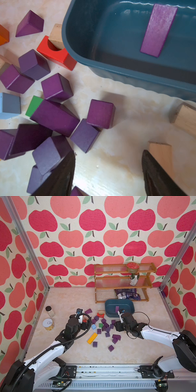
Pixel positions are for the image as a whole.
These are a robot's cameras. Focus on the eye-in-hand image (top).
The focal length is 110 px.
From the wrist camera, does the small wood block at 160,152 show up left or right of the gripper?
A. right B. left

A.

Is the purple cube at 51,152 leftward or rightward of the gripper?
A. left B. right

A.

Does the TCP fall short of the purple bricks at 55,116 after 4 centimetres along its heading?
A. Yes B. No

A.

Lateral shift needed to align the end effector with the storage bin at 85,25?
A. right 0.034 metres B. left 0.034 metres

B.

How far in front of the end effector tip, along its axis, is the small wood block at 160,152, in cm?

2.2 centimetres

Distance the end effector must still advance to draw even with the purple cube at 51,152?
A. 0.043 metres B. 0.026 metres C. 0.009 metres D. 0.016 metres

B.

